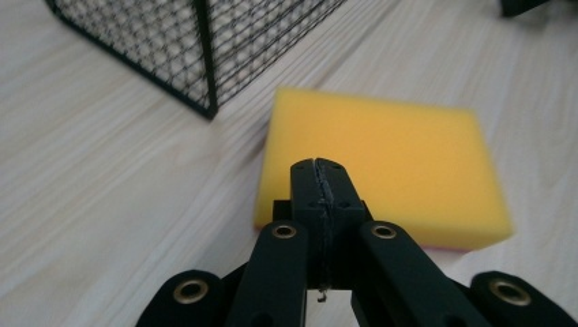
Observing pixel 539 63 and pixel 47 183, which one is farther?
pixel 539 63

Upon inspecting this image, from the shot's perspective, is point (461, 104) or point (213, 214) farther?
point (461, 104)

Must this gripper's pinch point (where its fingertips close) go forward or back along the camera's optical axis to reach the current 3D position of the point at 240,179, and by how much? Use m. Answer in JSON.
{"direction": "forward", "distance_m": 0.044}

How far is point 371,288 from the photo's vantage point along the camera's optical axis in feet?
0.222

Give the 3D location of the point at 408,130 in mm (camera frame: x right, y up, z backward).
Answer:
(61, 17, -152)

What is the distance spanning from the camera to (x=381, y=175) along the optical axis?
0.450 feet

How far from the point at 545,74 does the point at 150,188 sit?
296mm

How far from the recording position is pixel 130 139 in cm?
16.3

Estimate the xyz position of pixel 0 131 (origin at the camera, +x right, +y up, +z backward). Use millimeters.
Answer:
(-155, 17, -158)

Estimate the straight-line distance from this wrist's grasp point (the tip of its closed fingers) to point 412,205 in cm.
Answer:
4.9

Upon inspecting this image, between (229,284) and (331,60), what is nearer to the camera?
(229,284)

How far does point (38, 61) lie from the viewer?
186mm

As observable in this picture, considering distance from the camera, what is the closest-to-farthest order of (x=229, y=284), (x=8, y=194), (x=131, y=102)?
(x=229, y=284) → (x=8, y=194) → (x=131, y=102)

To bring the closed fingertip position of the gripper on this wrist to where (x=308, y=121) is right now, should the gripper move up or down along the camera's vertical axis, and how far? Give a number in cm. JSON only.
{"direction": "up", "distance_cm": 2.7}

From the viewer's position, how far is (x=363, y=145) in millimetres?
145

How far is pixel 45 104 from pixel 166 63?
0.073 metres

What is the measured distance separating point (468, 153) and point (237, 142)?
122 millimetres

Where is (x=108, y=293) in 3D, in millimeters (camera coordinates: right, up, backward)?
(-76, -55, -124)

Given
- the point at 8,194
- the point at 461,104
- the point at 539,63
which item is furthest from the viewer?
the point at 539,63

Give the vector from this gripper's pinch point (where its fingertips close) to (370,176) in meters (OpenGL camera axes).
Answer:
(0.028, 0.002, -0.023)

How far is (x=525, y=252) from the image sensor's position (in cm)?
15.2

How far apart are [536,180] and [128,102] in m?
0.249

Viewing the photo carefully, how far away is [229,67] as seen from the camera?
20.0 cm

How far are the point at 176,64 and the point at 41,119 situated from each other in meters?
0.082

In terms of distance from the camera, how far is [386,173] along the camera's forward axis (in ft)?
0.452

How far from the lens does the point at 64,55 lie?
19.1 cm

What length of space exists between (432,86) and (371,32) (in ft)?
0.222
